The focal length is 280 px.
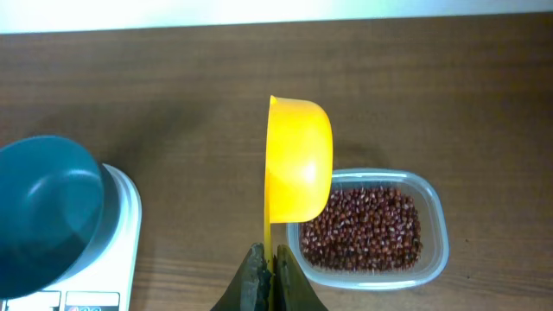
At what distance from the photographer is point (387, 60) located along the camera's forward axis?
44.4cm

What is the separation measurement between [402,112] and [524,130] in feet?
0.552

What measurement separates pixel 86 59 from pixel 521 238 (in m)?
0.700

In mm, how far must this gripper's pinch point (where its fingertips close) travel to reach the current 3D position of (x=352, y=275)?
221

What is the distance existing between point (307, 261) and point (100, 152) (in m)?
0.339

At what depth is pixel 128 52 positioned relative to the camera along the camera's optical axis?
481 millimetres

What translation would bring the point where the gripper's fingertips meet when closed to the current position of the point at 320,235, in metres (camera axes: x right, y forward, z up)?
(0.054, 0.229, -0.058)

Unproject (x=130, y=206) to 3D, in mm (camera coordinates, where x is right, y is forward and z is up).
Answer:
(-185, 360, -67)

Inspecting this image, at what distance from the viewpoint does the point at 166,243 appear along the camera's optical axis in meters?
0.369

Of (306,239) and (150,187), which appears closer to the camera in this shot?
(306,239)

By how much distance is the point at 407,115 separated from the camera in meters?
0.409

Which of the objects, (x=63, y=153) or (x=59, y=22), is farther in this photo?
(x=59, y=22)

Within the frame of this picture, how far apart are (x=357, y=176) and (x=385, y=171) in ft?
0.102

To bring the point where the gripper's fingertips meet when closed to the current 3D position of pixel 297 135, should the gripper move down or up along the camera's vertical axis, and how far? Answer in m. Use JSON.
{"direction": "up", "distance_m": 0.042}

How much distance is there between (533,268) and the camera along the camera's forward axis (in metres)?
0.333

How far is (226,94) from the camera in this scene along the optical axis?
1.445ft

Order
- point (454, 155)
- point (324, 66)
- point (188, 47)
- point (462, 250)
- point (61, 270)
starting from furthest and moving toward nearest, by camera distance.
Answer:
point (188, 47) → point (324, 66) → point (454, 155) → point (462, 250) → point (61, 270)

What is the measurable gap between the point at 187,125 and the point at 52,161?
0.173m

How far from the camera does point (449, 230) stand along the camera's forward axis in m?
0.352

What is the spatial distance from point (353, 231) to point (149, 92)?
0.371 meters

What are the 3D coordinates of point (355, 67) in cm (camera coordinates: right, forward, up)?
(12.9, 44.3, 13.8)

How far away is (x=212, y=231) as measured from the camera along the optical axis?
0.370 meters

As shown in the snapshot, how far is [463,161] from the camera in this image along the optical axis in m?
0.381

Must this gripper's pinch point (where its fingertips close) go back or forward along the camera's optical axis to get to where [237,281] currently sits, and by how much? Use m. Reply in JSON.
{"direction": "back", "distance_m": 0.028}

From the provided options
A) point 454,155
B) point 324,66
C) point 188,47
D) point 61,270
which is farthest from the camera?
point 188,47

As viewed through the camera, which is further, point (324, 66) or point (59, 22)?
point (59, 22)

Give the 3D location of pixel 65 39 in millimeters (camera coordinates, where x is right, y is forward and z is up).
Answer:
(-376, 499, 208)
